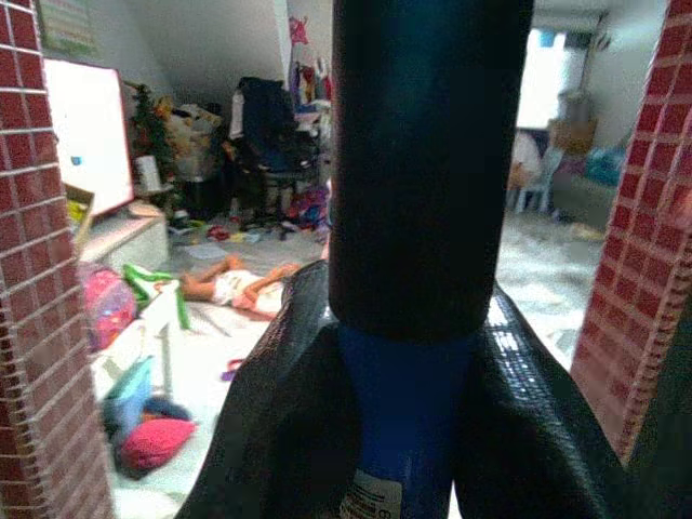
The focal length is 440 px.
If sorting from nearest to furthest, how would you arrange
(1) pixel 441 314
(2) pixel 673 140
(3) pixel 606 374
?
(1) pixel 441 314, (2) pixel 673 140, (3) pixel 606 374

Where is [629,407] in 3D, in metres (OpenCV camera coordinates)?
(0.424, 0.229, 0.658)

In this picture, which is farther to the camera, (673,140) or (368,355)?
(673,140)

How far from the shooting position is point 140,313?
108.6cm

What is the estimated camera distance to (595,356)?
0.75 metres

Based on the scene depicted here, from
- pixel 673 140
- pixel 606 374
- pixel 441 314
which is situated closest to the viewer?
pixel 441 314

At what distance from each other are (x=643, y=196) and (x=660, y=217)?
0.05 m

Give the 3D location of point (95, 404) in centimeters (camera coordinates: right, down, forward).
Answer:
(-46.5, 27.9, 81.2)

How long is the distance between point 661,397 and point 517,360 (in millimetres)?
741

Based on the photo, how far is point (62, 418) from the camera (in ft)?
2.33

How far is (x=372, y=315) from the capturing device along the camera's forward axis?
0.06 m

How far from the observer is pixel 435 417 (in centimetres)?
6.4

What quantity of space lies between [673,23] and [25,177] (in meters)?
0.92

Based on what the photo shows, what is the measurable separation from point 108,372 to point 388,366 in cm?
104.4

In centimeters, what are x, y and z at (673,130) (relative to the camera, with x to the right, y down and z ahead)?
(44.9, -17.1, 60.5)

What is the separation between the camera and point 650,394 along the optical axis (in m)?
0.64

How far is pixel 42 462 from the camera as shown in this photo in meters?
0.67

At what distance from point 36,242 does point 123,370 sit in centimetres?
46.7

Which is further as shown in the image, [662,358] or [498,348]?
[662,358]

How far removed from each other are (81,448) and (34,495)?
0.10 meters

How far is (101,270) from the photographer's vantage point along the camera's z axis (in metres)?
1.01

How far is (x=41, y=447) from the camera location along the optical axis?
0.66 meters
